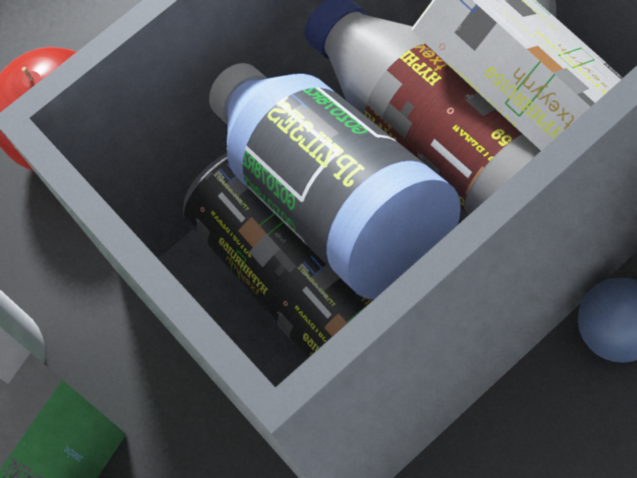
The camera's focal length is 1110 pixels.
the bottle at x=333, y=176 z distance from camera: 465 millimetres.
the spot at x=68, y=228-the ball at x=611, y=319 closer to camera: The ball at x=611, y=319.
camera-nearest of the spot at x=493, y=187 and the spot at x=635, y=255: The spot at x=493, y=187.
straight-line distance the ball at x=611, y=319 to the bottle at x=333, y=176: 172 millimetres.
the spot at x=132, y=389 distance from the spot at x=68, y=228: 114 millimetres.
the spot at x=97, y=143 camera depth: 542 millimetres.
greater camera distance (the spot at x=132, y=389, the spot at x=469, y=154): The spot at x=132, y=389.
the spot at x=208, y=397 camera distance: 608 millimetres.
